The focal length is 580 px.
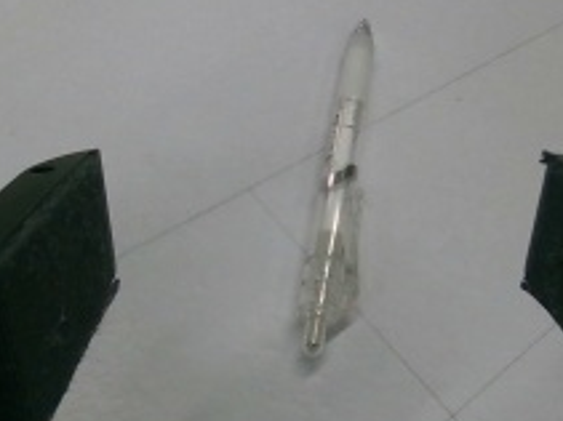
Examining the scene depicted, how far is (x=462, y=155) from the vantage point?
0.689 feet

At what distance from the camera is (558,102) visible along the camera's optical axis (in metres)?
0.232

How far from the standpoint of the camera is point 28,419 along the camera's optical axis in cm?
7.7

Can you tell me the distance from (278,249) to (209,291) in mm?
26

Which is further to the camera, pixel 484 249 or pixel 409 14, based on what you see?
pixel 409 14

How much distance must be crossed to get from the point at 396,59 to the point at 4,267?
0.649ft

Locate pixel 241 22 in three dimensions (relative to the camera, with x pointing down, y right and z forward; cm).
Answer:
(-7.8, -1.7, 24.5)

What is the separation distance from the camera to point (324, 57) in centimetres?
23.6

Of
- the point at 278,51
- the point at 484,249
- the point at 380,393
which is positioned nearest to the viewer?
the point at 380,393

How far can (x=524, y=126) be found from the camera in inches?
8.72

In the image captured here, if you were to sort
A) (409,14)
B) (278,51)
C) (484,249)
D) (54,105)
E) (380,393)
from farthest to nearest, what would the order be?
(409,14) → (278,51) → (54,105) → (484,249) → (380,393)

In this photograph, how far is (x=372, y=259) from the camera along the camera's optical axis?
0.589 ft

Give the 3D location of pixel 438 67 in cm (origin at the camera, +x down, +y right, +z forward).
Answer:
(-5.8, 6.4, 23.8)

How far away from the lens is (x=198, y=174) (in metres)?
0.194

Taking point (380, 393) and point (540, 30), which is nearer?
point (380, 393)

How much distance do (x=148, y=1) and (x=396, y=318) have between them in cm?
17.0

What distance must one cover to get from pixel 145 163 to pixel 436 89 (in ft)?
0.381

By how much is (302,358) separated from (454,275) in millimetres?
56

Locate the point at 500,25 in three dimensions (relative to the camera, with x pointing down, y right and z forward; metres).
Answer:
(-0.081, 0.096, 0.259)

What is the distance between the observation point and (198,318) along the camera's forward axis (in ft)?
0.534

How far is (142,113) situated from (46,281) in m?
0.136

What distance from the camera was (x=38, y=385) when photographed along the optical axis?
0.259 ft
